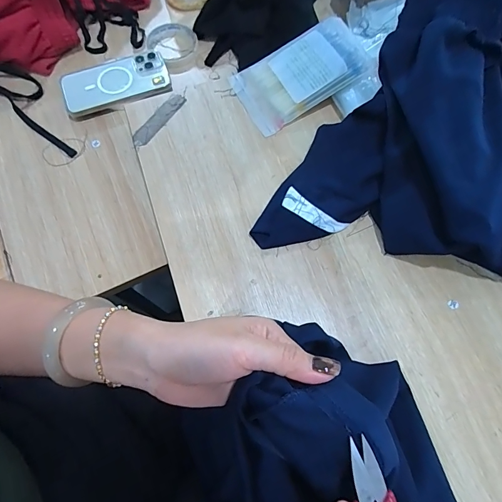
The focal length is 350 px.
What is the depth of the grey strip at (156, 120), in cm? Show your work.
Opposite edges: (182, 95), (134, 146)
Real span across the line of sight ≈ 10.0 cm
Apparent span = √((182 − 134)² + (146 − 95)²) = 70 px
Depth = focal length × real span / apparent span = 350 × 10.0 / 70 = 50.0 cm
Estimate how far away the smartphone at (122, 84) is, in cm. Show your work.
Opposite edges: (64, 98), (167, 67)
Real span across the line of sight ≈ 16.7 cm
Apparent span = √((167 − 64)² + (98 − 67)²) = 108 px
Depth = focal length × real span / apparent span = 350 × 16.7 / 108 = 54.1 cm
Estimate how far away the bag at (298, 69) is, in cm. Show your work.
Opposite edges: (246, 111), (359, 40)
Real span across the line of sight ≈ 18.9 cm
Apparent span = √((359 − 246)² + (111 − 40)²) = 133 px
Depth = focal length × real span / apparent span = 350 × 18.9 / 133 = 49.7 cm
